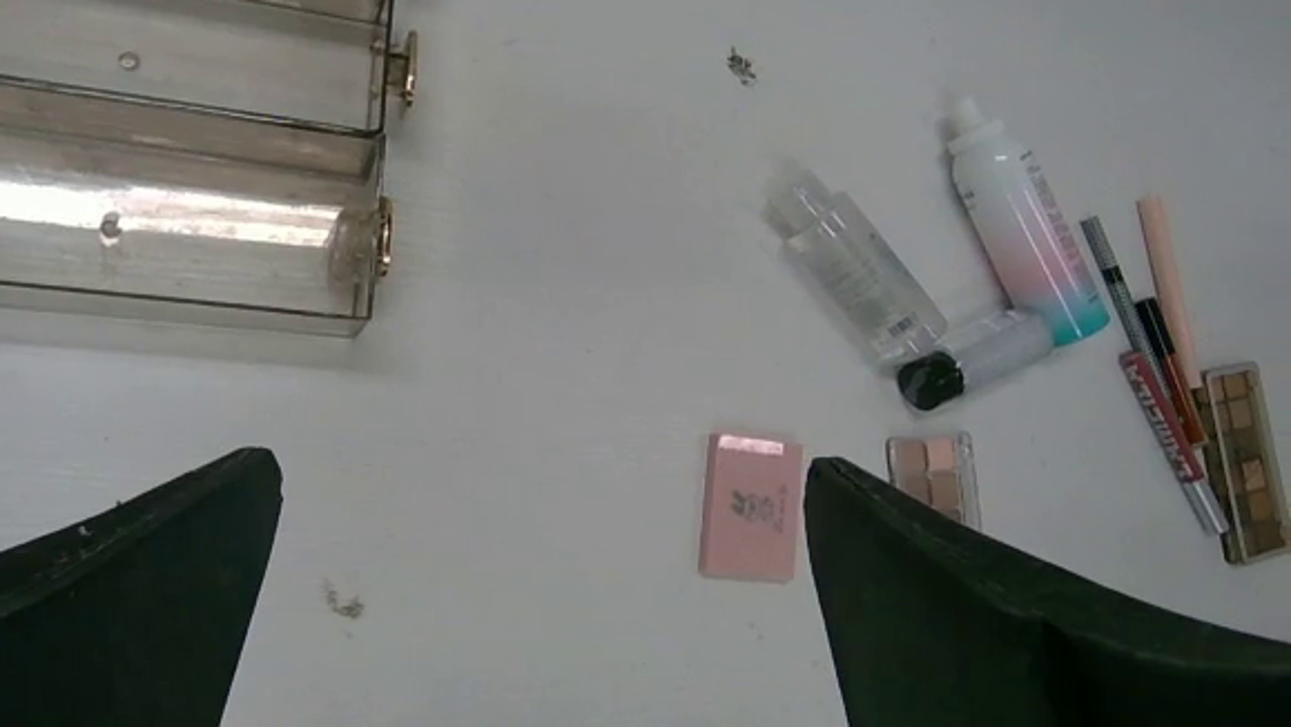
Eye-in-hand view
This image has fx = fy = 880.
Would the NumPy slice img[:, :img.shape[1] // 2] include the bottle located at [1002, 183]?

No

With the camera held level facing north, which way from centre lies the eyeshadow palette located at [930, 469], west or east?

East

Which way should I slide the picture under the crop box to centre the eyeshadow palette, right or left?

Left

